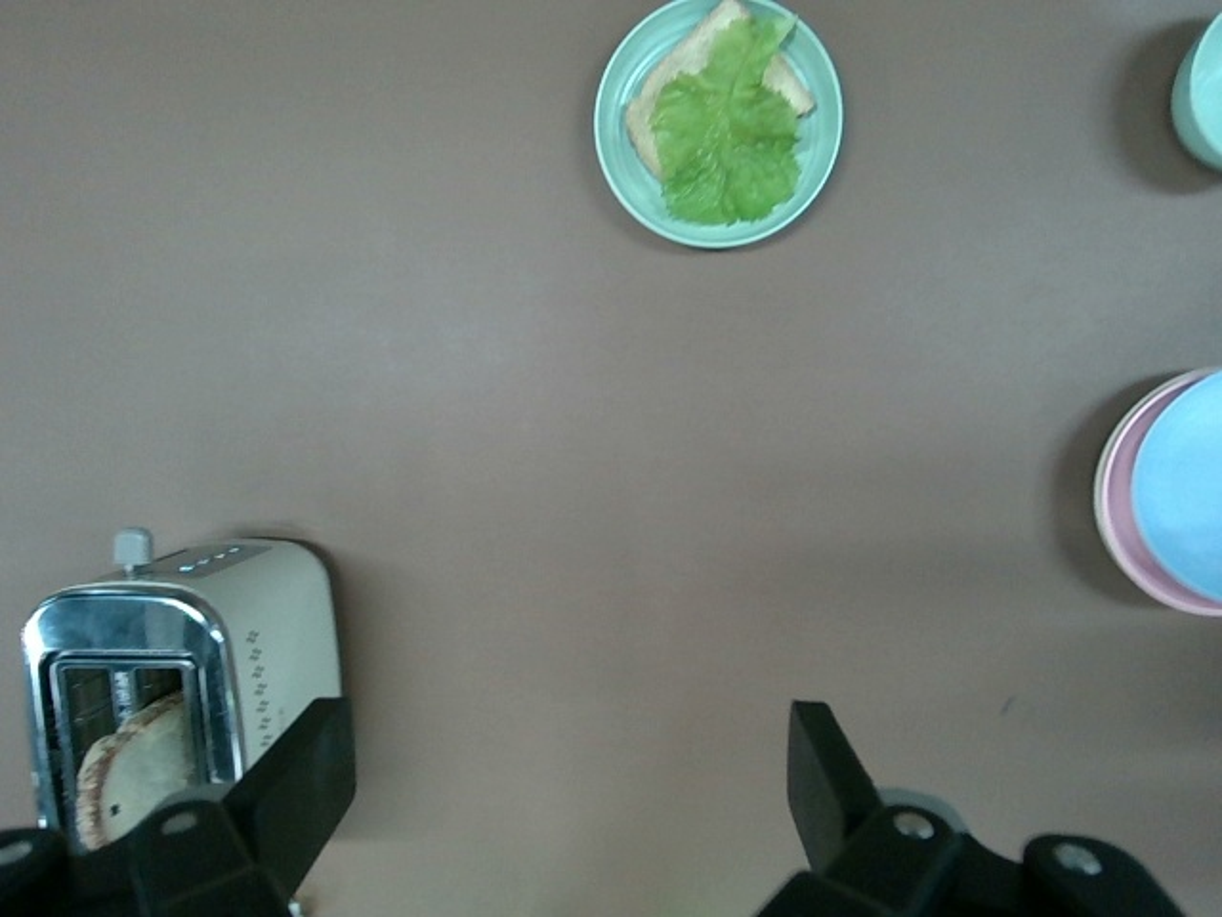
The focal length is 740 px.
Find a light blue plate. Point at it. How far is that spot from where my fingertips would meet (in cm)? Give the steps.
Where the fingertips would meet: at (570, 746), depth ≈ 16.4 cm
Light blue plate: at (1177, 472), depth ≈ 57.1 cm
Ahead = object depth − fingertip depth = 57.1 − 16.4 = 40.7 cm
Right of the fingertips ≈ 44.7 cm
Down from the fingertips ≈ -5.8 cm
Total distance = √(ahead² + right² + down²) = √(40.7² + 44.7² + (-5.8)²) = 60.7 cm
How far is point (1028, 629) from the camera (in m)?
0.642
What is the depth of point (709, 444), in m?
0.640
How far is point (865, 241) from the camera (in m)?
0.615
